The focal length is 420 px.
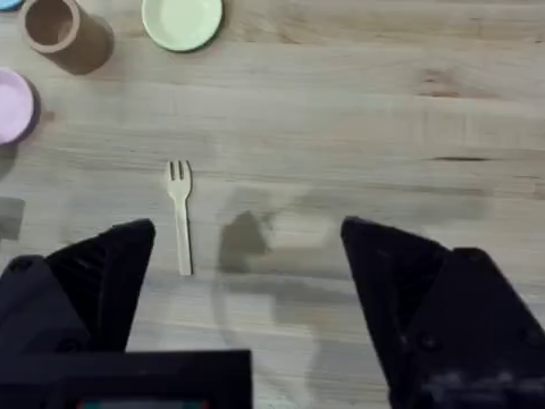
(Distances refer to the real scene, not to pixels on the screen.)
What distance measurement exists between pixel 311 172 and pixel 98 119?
8.64 inches

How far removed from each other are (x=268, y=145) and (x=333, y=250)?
0.118m

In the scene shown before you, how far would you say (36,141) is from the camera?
0.407 meters

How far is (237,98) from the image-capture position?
40.5 centimetres

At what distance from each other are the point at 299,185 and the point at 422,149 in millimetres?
120

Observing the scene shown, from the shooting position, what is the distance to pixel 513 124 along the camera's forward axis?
0.400 metres

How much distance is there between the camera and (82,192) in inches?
15.95

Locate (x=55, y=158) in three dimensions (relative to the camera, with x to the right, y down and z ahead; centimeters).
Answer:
(-22.0, -4.7, 40.6)

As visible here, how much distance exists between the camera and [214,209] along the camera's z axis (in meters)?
0.402

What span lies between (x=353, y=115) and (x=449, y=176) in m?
0.105

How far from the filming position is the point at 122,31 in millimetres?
408

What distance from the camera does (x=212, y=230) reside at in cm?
40.2

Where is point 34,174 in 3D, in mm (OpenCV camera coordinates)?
(-242, -31, 406)

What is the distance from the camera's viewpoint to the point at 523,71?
1.316 feet

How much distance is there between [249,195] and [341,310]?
139mm

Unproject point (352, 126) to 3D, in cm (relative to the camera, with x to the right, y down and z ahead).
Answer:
(7.6, -7.5, 40.2)

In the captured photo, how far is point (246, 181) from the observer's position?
1.321 ft

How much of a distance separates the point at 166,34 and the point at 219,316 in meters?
0.281
